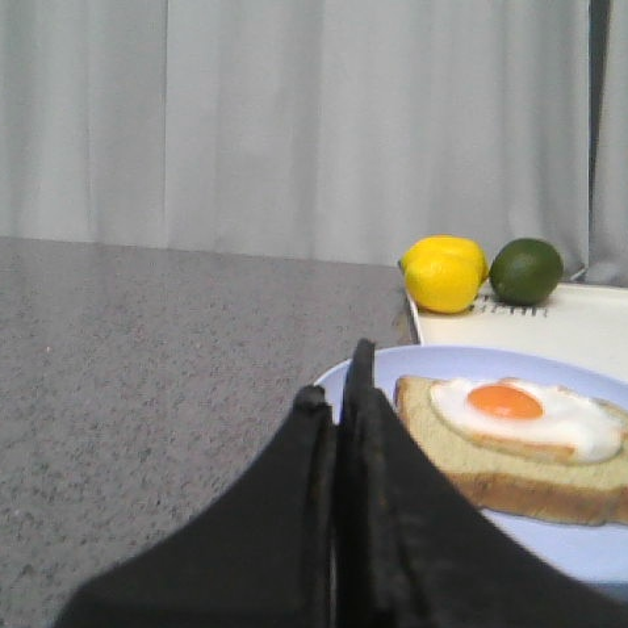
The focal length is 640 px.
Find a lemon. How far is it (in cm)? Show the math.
Position in the image: (442, 281)
Edge pixels: (405, 283), (481, 283)
Size in the image = 481 - 405 = 76 px
Real size ≈ 7.3 cm
Distance = focal length · real size / size in the image = 640 · 7.3 / 76 = 61.5 cm
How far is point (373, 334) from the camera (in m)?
0.554
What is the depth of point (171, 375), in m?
0.443
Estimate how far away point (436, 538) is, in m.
0.066
